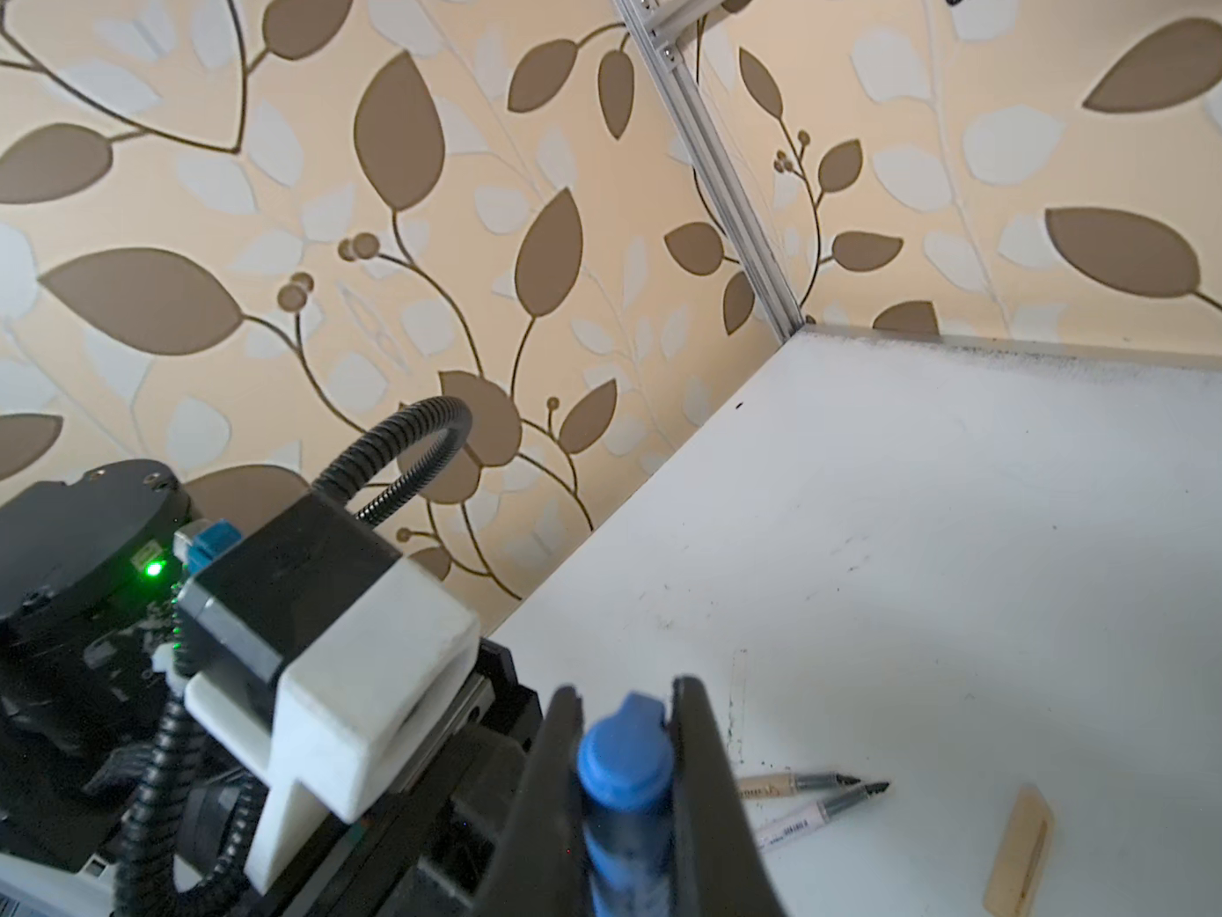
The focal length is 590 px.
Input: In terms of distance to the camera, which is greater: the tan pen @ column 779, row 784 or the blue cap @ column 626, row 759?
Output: The tan pen.
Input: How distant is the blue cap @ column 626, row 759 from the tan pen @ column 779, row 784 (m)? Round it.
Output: 0.38 metres.
